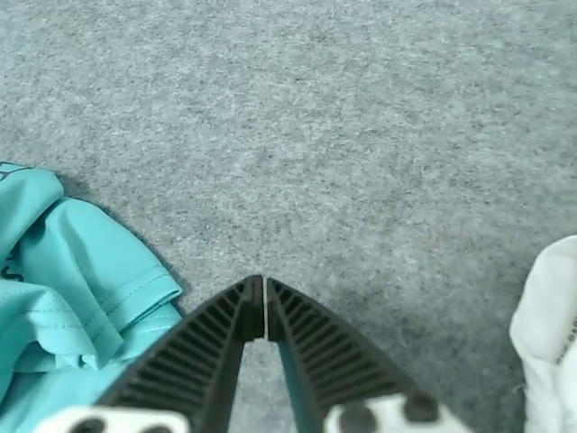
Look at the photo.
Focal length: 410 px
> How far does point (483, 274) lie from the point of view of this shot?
18.6 cm
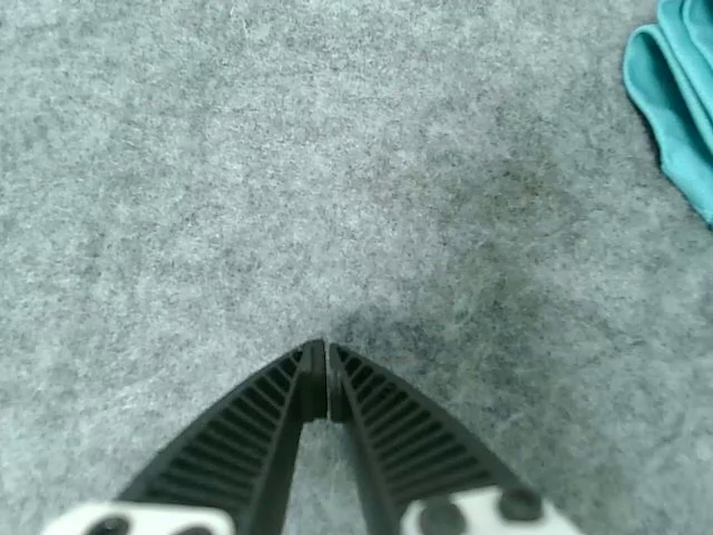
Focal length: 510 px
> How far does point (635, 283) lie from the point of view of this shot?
17.2 cm
